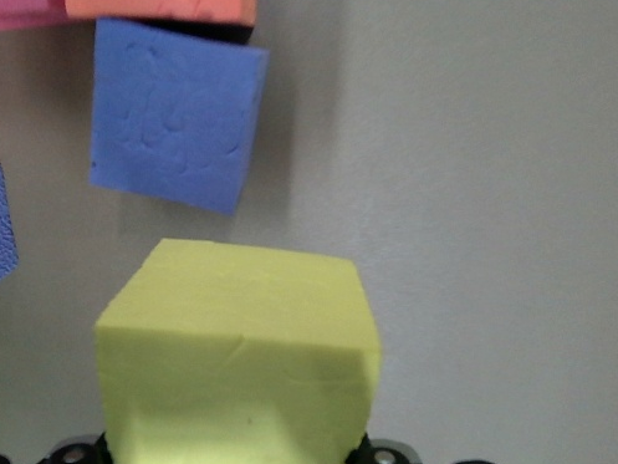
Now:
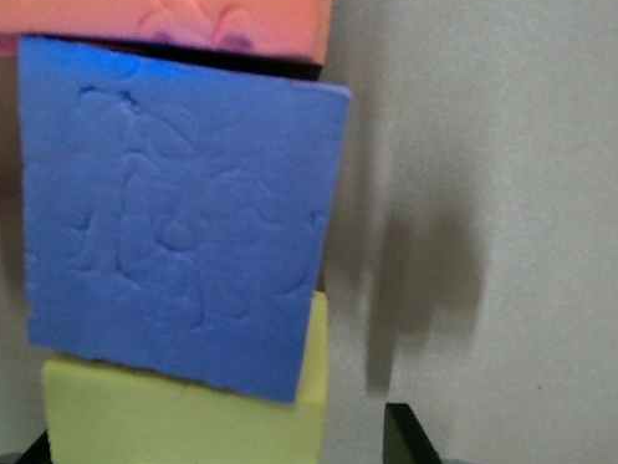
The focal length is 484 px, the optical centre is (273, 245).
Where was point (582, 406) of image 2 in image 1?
[426, 236]
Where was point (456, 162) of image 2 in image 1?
[337, 82]
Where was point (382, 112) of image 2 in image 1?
[290, 53]
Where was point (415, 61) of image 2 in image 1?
[308, 21]
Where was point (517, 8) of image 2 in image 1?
out of view
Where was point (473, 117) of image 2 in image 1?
[344, 54]
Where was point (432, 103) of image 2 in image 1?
[319, 47]
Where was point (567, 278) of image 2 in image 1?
[408, 153]
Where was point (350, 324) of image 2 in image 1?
[281, 192]
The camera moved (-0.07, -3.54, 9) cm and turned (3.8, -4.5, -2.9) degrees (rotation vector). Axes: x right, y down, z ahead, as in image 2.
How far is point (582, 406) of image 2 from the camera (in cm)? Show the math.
Same point in image 1: (426, 236)
Lens distortion: small
With the camera's turn undone = (426, 236) rotated by (-3.8, 4.5, 2.9) degrees = (469, 277)
Disparity in y = 277 - 406 = -129 px
Pixels from centre = 277 - 245 = 32 px
Depth = (focal length × move down - pixels from centre × move ahead) / disparity = (484 × (-3.54) - 32 × 9) / (-129) = (-1713.36 - 288) / (-129) = -2001.36 / (-129) = 15.5 cm
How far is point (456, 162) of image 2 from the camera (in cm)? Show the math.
Same point in image 1: (337, 82)
Lens distortion: small
With the camera's turn undone = (337, 82) rotated by (-3.8, 4.5, 2.9) degrees = (382, 119)
Disparity in x = 382 - 456 = -74 px
Pixels from centre = 382 - 273 = 109 px
Depth = (focal length × move right - pixels from centre × move ahead) / disparity = (484 × (-0.07) - 109 × 9) / (-74) = (-33.88 - 981) / (-74) = -1014.88 / (-74) = 13.7 cm
